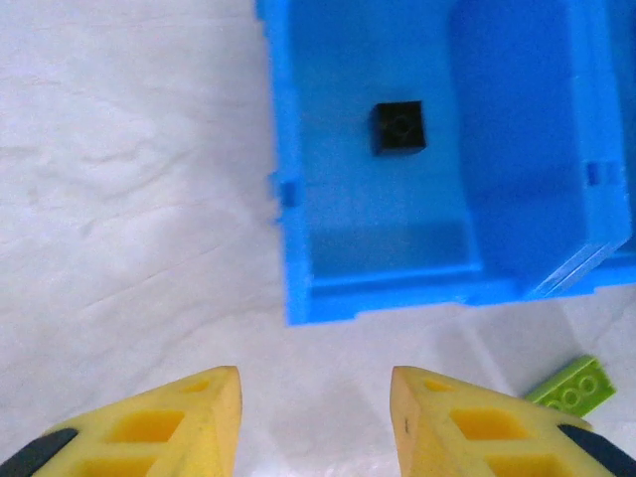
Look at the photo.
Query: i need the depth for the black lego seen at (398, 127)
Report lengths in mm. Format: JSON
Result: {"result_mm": 260}
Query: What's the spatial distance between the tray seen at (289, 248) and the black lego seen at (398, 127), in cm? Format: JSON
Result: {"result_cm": 14.1}
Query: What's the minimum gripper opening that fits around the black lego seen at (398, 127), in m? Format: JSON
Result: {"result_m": 0.034}
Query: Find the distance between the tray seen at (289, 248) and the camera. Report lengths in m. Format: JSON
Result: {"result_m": 0.164}
